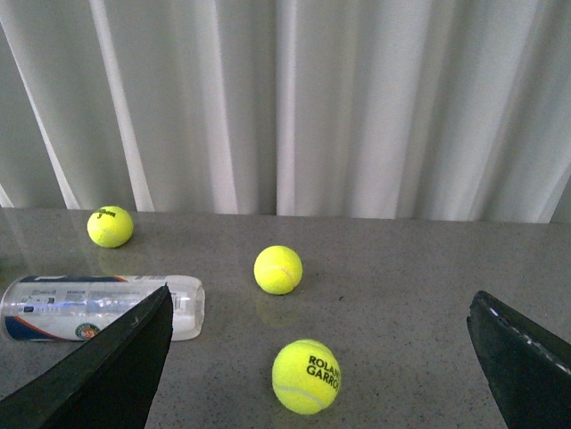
(1) Estimate depth: the point at (119,35).
A) 94.0 cm
B) 16.2 cm
C) 52.4 cm
D) 29.1 cm
Solution: C
(2) Looking at this photo, what's the depth of the point at (471,128)?
A) 12.7 cm
B) 36.1 cm
C) 21.4 cm
D) 60.8 cm
Solution: D
(3) How far does the point at (330,28) lie from the point of view of this shot?
A) 32.7 cm
B) 53.2 cm
Solution: B
(4) depth of the point at (402,299)
A) 50.0 cm
B) 34.8 cm
Solution: A
(5) what depth is the point at (136,53) at
A) 54.8 cm
B) 29.1 cm
Solution: A
(6) i need the depth for the point at (376,285)
A) 228.3 cm
B) 52.6 cm
C) 475.9 cm
D) 109.5 cm
Solution: B
(7) Along the viewing direction, how far away is the point at (241,273)?
A) 98.4 cm
B) 323.4 cm
C) 178.4 cm
D) 54.3 cm
Solution: D
(8) dist the point at (136,53) to the point at (471,128)?
A) 56.4 cm
B) 12.1 cm
C) 121.8 cm
D) 26.1 cm
Solution: A
